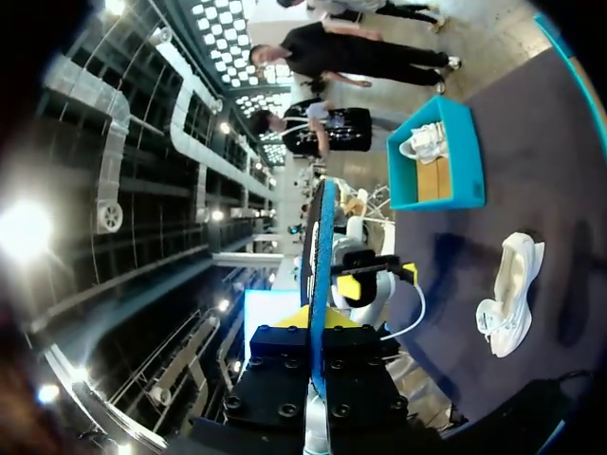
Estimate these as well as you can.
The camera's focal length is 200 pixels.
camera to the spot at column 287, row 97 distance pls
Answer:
It's about 234.3 in away.
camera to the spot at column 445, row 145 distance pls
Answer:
It's about 18.7 in away.
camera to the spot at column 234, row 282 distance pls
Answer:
It's about 265.6 in away.
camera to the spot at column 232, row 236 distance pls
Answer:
It's about 288.0 in away.
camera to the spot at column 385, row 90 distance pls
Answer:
It's about 95.1 in away.
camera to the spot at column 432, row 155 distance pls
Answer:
It's about 22.5 in away.
